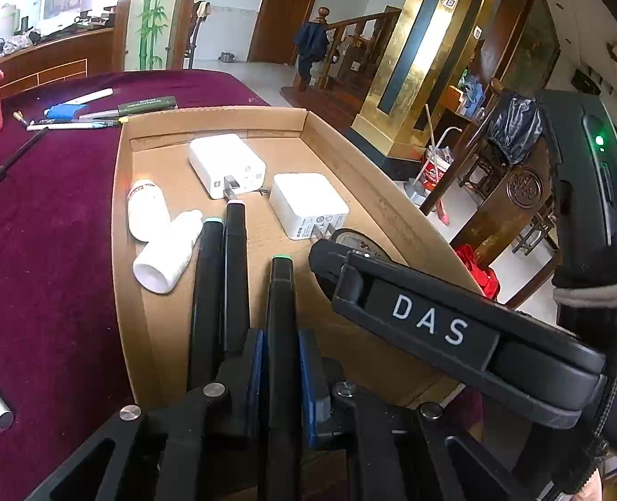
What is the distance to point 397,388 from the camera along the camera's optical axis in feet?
0.485

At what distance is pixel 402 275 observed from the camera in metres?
0.073

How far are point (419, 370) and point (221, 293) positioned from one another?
0.436ft

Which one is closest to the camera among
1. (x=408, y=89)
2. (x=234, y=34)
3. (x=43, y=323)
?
(x=43, y=323)

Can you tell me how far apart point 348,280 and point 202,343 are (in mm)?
81

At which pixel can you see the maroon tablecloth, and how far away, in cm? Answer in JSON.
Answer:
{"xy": [45, 248], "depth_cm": 13.4}

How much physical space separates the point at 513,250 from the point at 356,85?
2.456m

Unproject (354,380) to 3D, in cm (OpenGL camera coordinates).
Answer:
(2.7, -7.3, -14.4)

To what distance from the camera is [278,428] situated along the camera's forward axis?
0.085 meters

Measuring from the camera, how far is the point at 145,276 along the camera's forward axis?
0.134 metres

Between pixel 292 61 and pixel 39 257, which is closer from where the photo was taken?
pixel 39 257

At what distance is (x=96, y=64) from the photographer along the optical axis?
637mm

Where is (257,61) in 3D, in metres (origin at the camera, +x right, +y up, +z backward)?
(-0.775, 3.285, -3.949)

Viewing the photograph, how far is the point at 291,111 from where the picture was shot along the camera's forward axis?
29.2cm

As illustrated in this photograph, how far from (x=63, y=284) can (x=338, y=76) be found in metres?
3.622

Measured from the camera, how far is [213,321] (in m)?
0.130

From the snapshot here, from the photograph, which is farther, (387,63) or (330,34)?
(330,34)

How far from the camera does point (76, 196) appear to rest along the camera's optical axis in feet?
0.568
